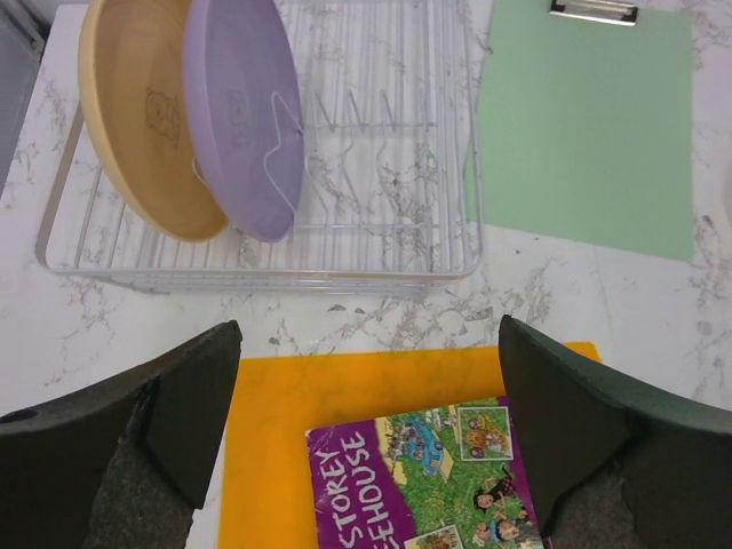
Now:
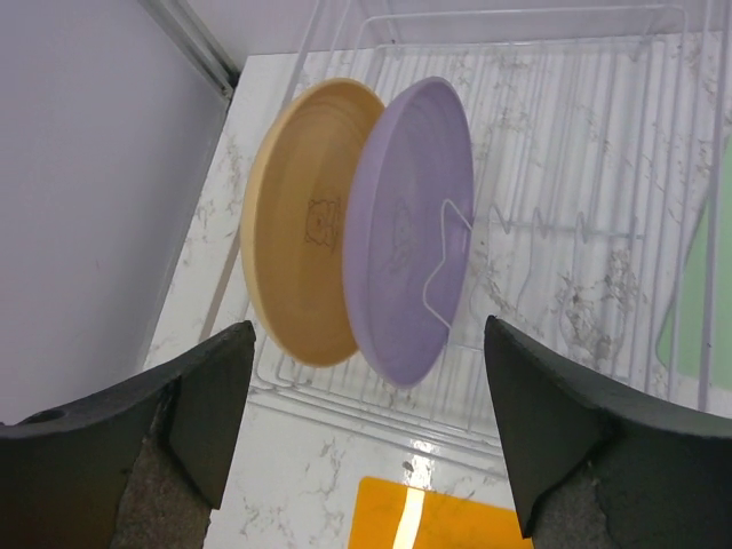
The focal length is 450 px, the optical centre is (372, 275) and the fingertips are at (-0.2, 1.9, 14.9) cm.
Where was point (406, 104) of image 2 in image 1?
out of view
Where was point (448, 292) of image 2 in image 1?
[291, 182]
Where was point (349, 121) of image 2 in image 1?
[165, 13]
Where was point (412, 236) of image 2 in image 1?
[248, 119]
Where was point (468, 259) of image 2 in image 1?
[304, 157]
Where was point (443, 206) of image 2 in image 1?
[272, 97]
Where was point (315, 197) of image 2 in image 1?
[150, 85]
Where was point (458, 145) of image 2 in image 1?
[278, 47]
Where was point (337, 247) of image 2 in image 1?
[182, 135]
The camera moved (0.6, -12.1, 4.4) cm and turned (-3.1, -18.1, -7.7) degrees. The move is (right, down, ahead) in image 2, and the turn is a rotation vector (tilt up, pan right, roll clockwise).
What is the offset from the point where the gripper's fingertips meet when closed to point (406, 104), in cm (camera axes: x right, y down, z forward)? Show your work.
Match in image 1: out of view, so can't triangulate
Depth ≈ 22.9 cm
Right of the camera = (x − centre x) × depth / focal length = (406 − 372) × 22.9 / 450 = 1.7 cm
Down from the camera = (y − centre y) × depth / focal length = (104 − 275) × 22.9 / 450 = -8.7 cm
Offset = (right, down, depth) − fingertips = (1.7, -8.7, 22.9) − (-0.2, 1.9, 14.9) = (1.9, -10.6, 8.0) cm
Between the fingers? no
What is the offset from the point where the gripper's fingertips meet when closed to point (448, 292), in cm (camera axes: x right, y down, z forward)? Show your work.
Match in image 1: (291, 182)
Lens distortion: small
Corrected for the turn = (291, 182) rotated by (3.1, 18.1, 7.7) degrees = (449, 156)
Shift in y = 156 − 292 = -136 px
Pixels from centre = 156 − 275 = -119 px
Depth = (focal length × move down − pixels from centre × move ahead) / shift = (450 × (-12.1) − (-119) × 4.4) / (-136) = (-5445 − (-523.6)) / (-136) = -4921.4 / (-136) = 36.2 cm
Right of the camera = (x − centre x) × depth / focal length = (448 − 372) × 36.2 / 450 = 6.1 cm
Down from the camera = (y − centre y) × depth / focal length = (292 − 275) × 36.2 / 450 = 1.4 cm
Offset = (right, down, depth) − fingertips = (6.1, 1.4, 36.2) − (-0.2, 1.9, 14.9) = (6.3, -0.5, 21.3) cm
Between the fingers? no
